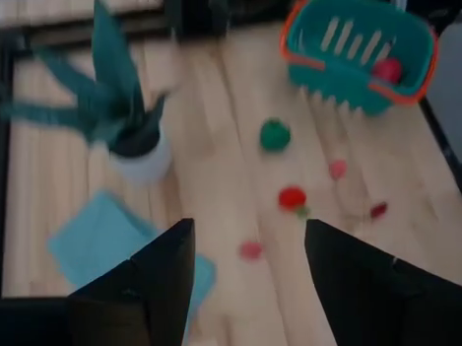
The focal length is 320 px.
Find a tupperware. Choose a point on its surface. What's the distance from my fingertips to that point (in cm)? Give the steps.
Where the fingertips would meet: pixel (251, 236), depth: about 11.0 cm
Tupperware: pixel (358, 49), depth: about 59.5 cm
Ahead = object depth - fingertip depth = 59.5 - 11.0 = 48.5 cm
Right of the fingertips: about 24.5 cm
Down from the fingertips: about -26.5 cm
Distance = sqrt(ahead^2 + right^2 + down^2) = sqrt(48.5^2 + 24.5^2 + (-26.5)^2) = 60.5 cm
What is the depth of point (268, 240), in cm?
48.5
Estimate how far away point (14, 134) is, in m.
0.55
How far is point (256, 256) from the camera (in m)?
0.47
